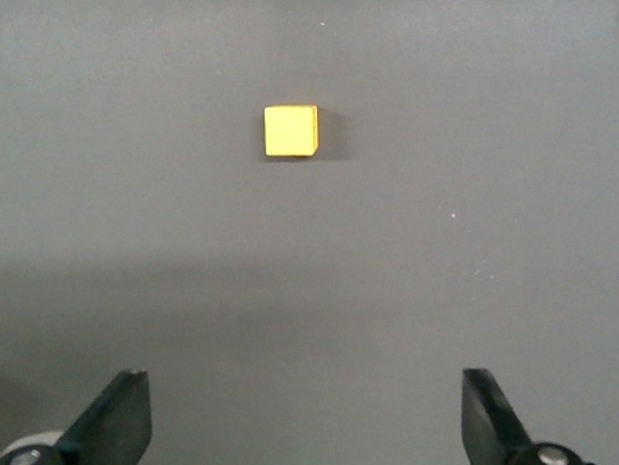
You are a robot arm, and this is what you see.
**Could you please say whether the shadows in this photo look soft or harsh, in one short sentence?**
The shadows look soft, with gently blurred edges.

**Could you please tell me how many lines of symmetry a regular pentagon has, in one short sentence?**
A regular pentagon has five lines of symmetry.

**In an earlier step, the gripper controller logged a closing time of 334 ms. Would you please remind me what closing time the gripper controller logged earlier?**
334 ms

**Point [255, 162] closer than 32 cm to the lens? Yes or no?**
No

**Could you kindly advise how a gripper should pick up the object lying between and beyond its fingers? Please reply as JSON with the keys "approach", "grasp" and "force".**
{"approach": "centre the open fingers over the object", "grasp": "close on two opposite sides", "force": "gentle but firm"}

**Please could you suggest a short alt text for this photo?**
Yellow block on a plain grey surface

